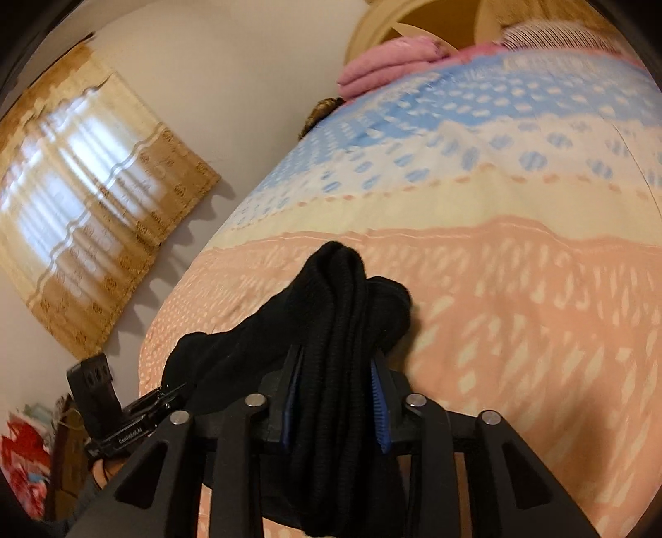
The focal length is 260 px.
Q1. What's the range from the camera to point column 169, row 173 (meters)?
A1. Estimated at 1.191 m.

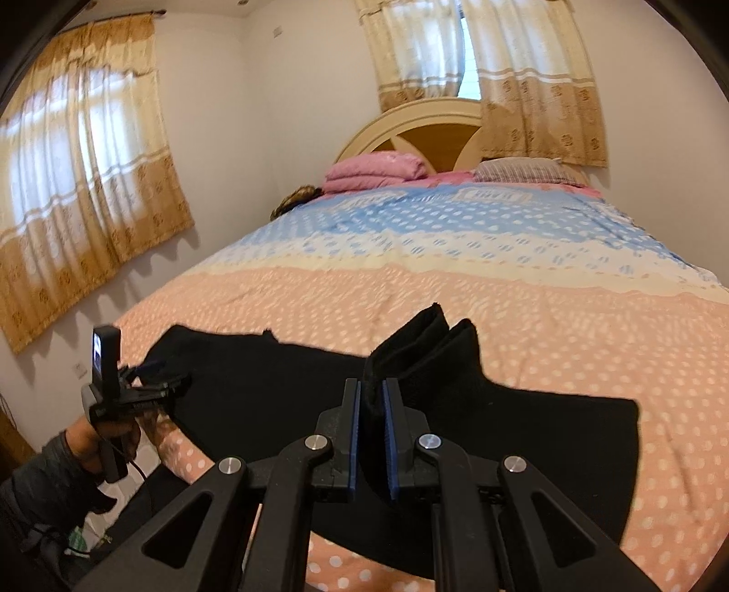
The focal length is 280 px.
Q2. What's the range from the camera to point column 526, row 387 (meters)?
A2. Estimated at 0.208 m.

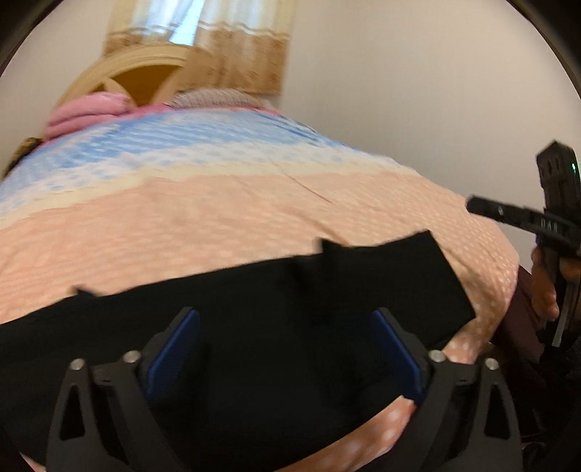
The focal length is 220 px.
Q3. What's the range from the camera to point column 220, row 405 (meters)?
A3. Estimated at 0.110 m.

